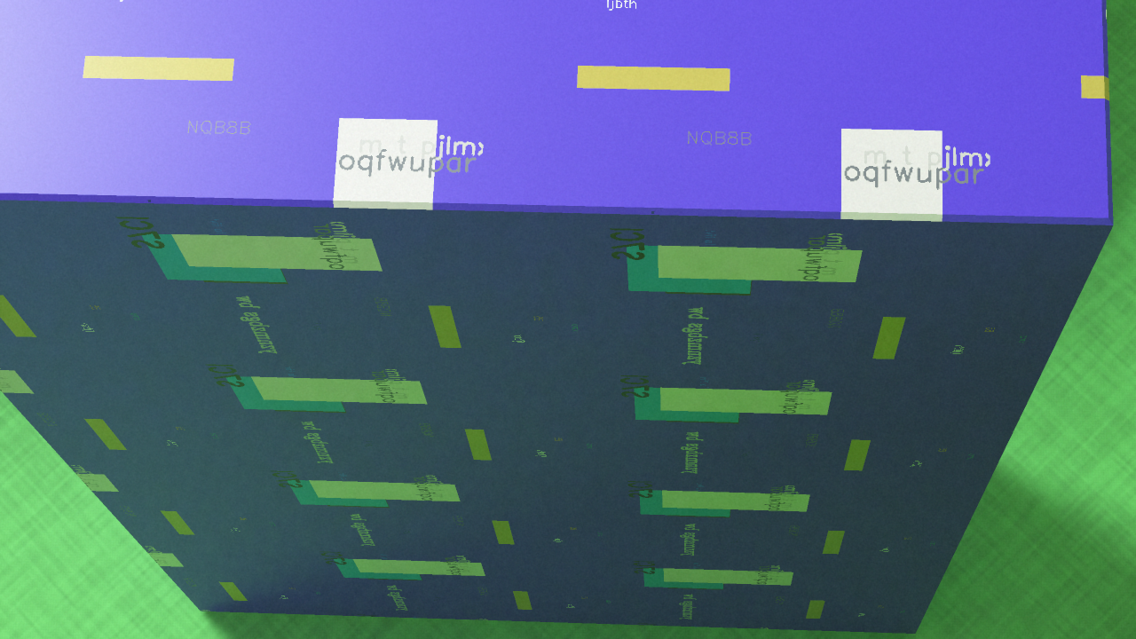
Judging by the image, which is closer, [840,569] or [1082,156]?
[1082,156]

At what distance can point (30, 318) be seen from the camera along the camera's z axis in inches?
16.07

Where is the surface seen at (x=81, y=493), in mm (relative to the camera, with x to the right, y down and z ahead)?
(-130, 46, 653)

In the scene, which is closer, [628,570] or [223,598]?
[628,570]

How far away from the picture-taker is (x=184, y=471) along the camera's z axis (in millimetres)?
502

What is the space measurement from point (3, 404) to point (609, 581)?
7.23 inches

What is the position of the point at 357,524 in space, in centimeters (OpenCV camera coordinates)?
(-4.7, 4.5, 54.0)

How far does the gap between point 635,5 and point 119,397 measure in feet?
0.471

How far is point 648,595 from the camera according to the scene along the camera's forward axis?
1.965 ft

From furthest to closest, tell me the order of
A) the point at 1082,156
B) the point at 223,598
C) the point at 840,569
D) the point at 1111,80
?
the point at 1111,80 > the point at 223,598 > the point at 840,569 > the point at 1082,156

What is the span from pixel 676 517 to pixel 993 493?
14.9 cm

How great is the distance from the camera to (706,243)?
0.361 metres

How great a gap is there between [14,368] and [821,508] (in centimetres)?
17.1

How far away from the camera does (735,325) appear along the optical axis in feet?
1.302

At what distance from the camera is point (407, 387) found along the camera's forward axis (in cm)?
43.8

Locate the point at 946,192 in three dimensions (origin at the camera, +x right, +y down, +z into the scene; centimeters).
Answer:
(5.4, -1.8, 34.9)

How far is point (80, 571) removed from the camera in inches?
25.45

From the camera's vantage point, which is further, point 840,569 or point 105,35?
point 840,569

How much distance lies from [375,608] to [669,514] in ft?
0.438

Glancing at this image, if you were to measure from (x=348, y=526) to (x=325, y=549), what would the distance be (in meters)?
0.025

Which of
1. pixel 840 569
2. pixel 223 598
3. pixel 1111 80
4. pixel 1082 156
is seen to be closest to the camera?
pixel 1082 156

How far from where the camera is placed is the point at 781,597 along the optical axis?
596 mm

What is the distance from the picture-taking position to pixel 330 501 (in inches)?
20.53
